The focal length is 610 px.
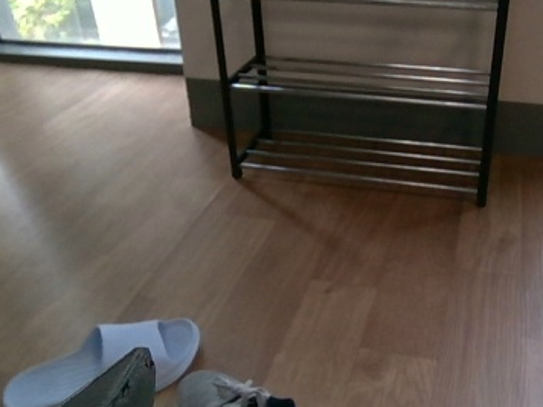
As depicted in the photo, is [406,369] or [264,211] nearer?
[406,369]

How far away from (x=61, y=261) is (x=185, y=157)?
16.60 inches

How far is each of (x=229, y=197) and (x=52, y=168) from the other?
41.2cm

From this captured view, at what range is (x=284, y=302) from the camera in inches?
35.97

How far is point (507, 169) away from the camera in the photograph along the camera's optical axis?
125.3 centimetres

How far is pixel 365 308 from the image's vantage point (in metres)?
0.89

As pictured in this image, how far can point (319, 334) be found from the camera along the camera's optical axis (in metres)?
0.85

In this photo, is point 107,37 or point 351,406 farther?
point 107,37

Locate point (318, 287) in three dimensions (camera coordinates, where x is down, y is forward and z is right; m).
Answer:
(0.130, 0.938, 0.073)

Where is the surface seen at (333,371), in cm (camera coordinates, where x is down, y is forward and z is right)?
(22.0, 78.3, 8.1)

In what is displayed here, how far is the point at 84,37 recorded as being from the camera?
2.06 meters

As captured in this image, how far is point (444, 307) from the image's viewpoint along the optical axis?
871 millimetres

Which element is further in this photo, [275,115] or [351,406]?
[275,115]

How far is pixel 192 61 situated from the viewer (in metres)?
1.47

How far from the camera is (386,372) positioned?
2.528 ft

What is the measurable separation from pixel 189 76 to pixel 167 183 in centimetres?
34.1

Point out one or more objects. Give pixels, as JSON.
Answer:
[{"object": "rack", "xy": [357, 28]}]

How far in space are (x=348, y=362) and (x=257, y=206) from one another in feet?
1.48
